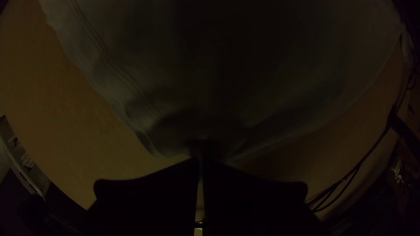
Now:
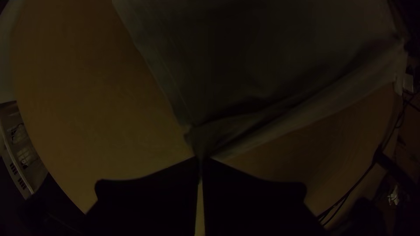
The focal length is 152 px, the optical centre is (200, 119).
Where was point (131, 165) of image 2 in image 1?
[74, 142]
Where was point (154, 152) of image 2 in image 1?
[82, 123]
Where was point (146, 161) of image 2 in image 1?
[81, 135]
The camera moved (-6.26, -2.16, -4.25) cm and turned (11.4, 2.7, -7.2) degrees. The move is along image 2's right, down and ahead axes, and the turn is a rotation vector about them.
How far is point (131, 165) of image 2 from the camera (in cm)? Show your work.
Same point in image 1: (74, 142)
Lens distortion: too large to triangulate
Depth: about 14.3 cm
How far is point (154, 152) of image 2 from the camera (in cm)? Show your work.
Same point in image 1: (82, 123)
Lens distortion: too large to triangulate
Depth: about 13.7 cm
